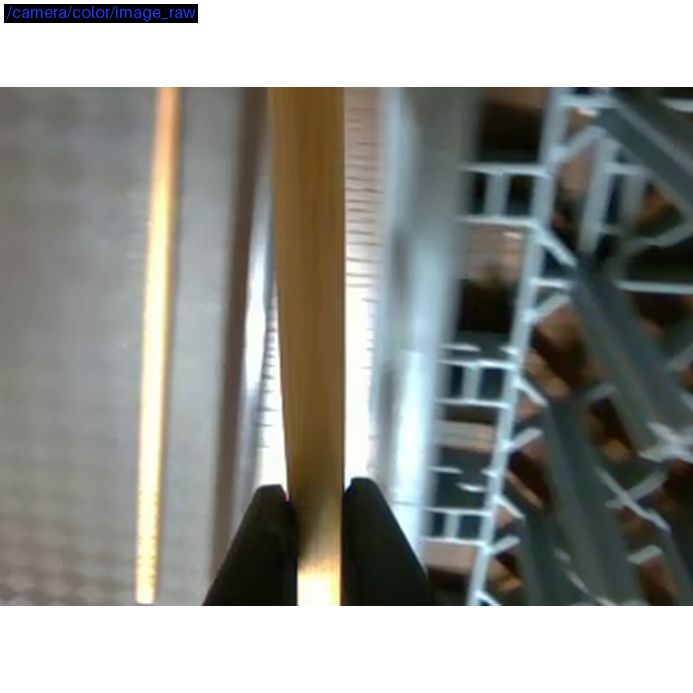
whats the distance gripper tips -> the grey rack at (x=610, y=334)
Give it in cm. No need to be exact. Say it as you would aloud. twelve centimetres
